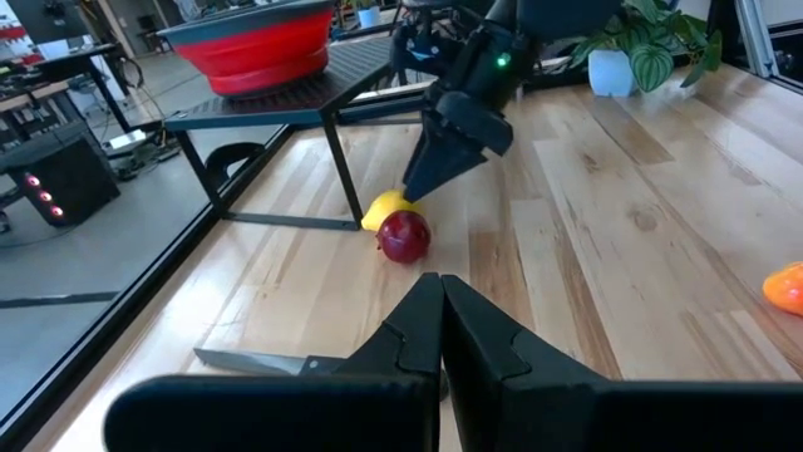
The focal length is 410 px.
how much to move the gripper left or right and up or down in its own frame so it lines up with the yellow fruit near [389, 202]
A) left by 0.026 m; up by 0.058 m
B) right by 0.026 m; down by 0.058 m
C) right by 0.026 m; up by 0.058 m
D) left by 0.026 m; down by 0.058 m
D) left by 0.026 m; down by 0.058 m
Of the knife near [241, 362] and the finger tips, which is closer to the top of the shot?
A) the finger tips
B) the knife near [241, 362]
A) the finger tips
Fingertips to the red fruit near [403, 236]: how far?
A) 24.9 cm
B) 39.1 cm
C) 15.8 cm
A) 24.9 cm
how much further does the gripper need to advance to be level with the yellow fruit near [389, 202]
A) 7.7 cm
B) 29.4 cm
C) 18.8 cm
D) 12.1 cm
B) 29.4 cm
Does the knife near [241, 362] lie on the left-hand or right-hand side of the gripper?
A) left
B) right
A) left
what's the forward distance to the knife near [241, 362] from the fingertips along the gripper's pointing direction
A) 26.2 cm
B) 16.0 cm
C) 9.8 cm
B) 16.0 cm
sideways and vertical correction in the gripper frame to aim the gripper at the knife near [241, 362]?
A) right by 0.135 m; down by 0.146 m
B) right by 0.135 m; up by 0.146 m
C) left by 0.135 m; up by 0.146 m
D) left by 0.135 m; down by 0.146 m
D) left by 0.135 m; down by 0.146 m
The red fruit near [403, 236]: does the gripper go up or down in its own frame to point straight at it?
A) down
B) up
A) down
